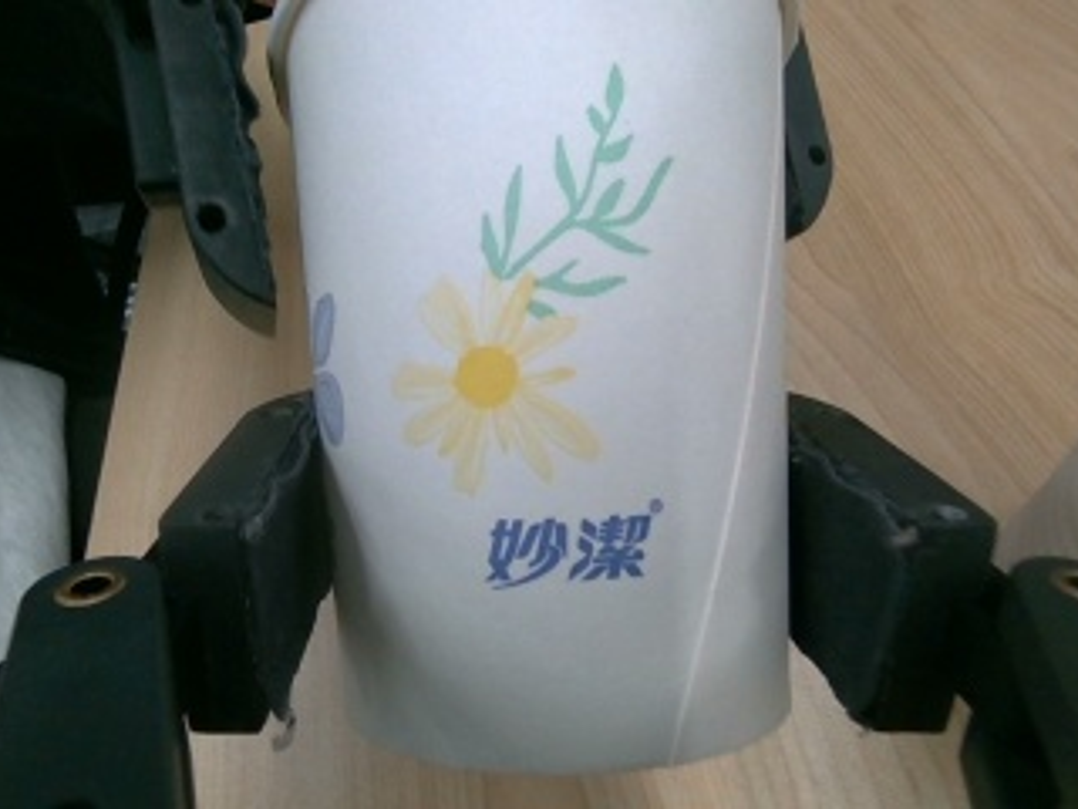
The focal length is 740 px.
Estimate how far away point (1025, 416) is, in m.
0.20
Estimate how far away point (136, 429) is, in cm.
25.6
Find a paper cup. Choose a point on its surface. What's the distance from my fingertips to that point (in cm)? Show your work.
Where the fingertips would meet: pixel (538, 447), depth: about 11.2 cm
Paper cup: pixel (537, 143), depth: about 7.0 cm
Forward = object depth - fingertip depth = 7.0 - 11.2 = -4.2 cm
Right of the fingertips: about -0.3 cm
Down from the fingertips: about -3.1 cm
Total distance = sqrt(forward^2 + right^2 + down^2) = sqrt((-4.2)^2 + (-0.3)^2 + (-3.1)^2) = 5.2 cm
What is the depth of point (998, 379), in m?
0.21
